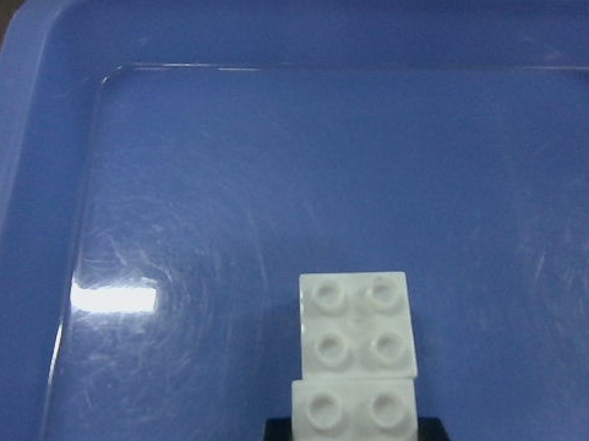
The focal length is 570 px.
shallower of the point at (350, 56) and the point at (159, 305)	the point at (159, 305)
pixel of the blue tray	(16, 200)
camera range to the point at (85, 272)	19 centimetres
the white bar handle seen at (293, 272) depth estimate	not visible
